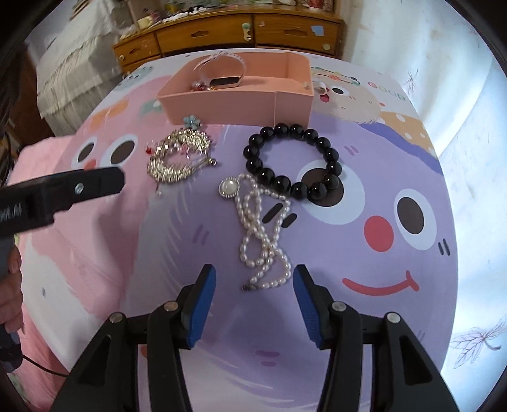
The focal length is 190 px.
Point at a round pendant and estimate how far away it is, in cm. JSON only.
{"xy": [229, 186], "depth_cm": 16.6}
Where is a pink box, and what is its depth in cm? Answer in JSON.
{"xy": [256, 106], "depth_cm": 17.4}
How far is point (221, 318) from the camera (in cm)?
13.0
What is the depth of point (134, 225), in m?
0.16
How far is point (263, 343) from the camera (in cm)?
12.1
